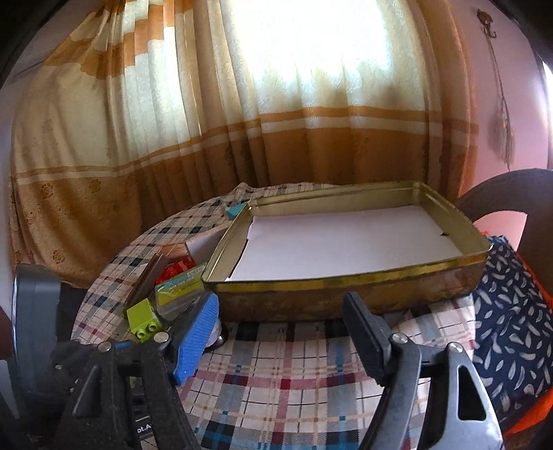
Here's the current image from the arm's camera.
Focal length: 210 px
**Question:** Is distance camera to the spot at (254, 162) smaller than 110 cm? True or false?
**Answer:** true

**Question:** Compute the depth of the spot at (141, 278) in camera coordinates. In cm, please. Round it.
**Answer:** The depth is 23 cm.

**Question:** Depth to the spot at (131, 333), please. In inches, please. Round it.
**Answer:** Roughly 7 in.

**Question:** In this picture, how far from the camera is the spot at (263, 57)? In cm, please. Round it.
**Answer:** Roughly 50 cm from the viewpoint.

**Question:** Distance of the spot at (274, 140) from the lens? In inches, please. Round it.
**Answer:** Looks like 25 in.

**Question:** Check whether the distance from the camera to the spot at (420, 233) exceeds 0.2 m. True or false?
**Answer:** true

